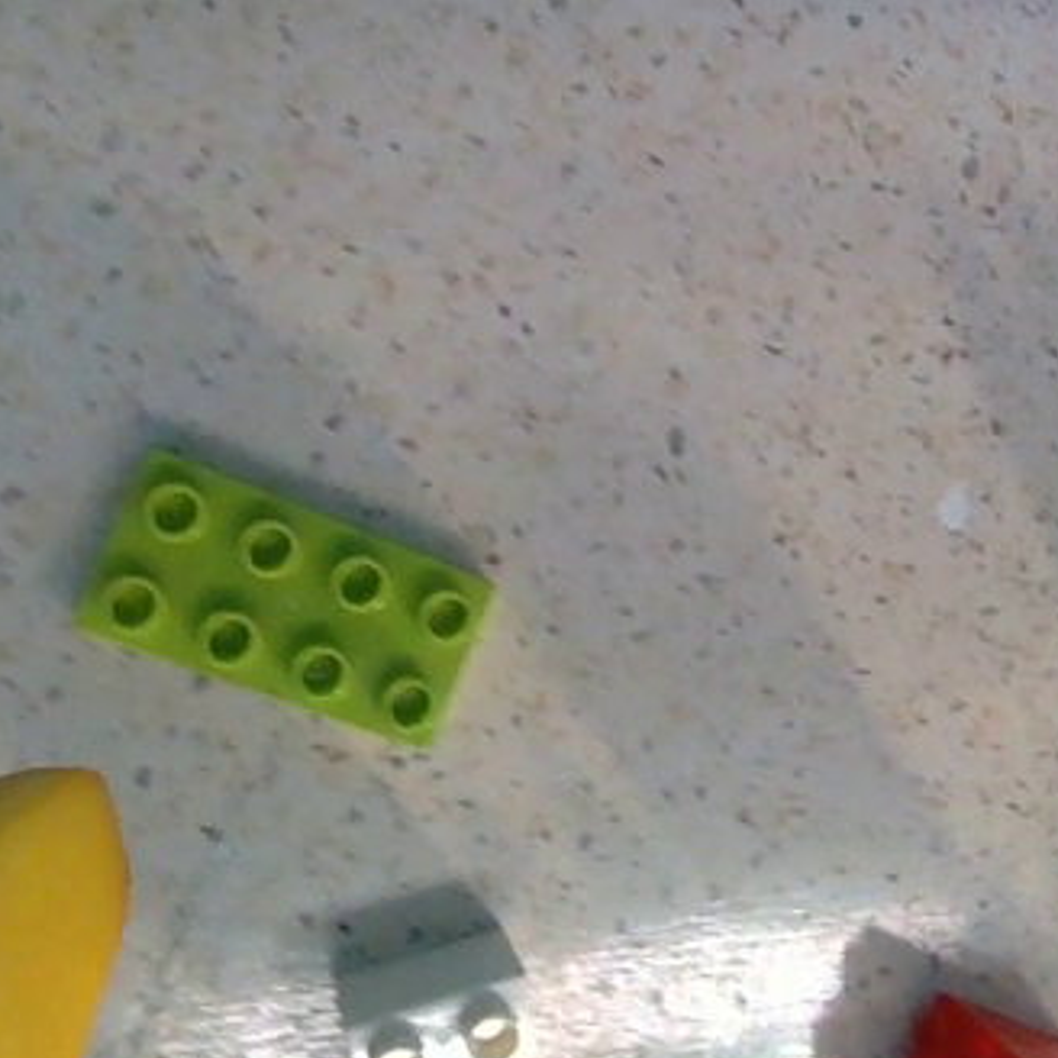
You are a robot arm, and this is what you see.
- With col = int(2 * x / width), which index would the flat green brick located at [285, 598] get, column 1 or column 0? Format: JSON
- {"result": "column 0"}
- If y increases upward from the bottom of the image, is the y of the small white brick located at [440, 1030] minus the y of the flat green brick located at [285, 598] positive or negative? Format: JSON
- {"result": "negative"}
